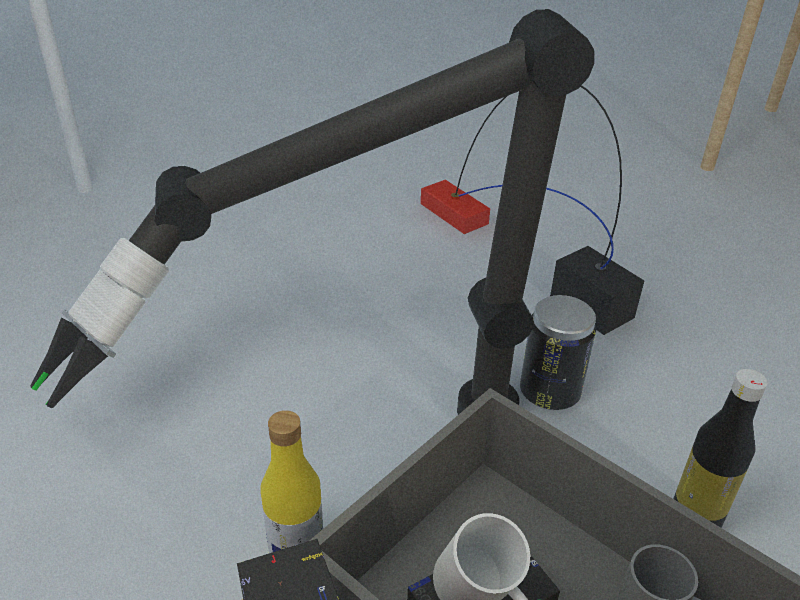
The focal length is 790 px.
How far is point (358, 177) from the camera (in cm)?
157.0
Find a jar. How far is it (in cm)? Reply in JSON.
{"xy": [558, 352], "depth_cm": 100.7}
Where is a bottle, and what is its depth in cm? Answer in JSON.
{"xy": [289, 487], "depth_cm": 76.3}
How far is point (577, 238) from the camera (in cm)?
141.4
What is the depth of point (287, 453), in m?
0.742
